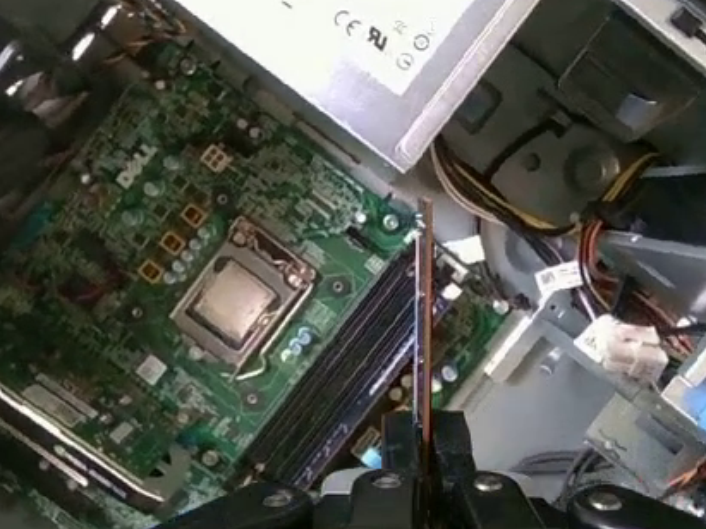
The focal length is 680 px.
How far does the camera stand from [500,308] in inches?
13.98

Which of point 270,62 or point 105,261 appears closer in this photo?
point 270,62

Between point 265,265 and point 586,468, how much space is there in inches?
7.87

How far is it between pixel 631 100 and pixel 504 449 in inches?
9.11

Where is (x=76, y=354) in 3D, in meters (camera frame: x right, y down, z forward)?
(-0.140, 0.045, 0.350)

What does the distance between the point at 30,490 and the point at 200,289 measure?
0.472 ft

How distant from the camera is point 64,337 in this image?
14.04 inches

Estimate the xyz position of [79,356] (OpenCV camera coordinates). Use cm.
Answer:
(-13.9, 4.6, 35.0)

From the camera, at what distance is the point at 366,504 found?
0.366 ft

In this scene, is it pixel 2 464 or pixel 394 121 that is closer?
pixel 394 121

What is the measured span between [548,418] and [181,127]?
253 mm

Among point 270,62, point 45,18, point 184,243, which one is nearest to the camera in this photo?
point 270,62

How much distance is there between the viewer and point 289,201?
13.86 inches

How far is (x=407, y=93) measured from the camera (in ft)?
0.675

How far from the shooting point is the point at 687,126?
0.265 m

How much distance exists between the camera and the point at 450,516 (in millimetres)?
125

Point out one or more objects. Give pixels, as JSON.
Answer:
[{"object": "ram", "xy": [426, 308]}]

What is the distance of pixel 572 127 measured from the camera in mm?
355
